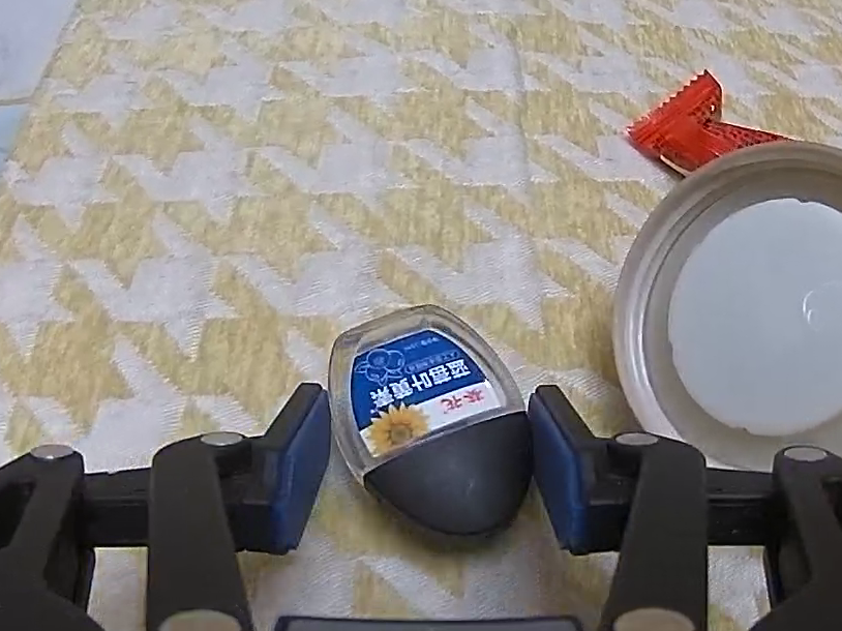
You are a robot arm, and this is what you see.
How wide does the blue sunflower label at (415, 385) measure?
I'd say 1 inch.

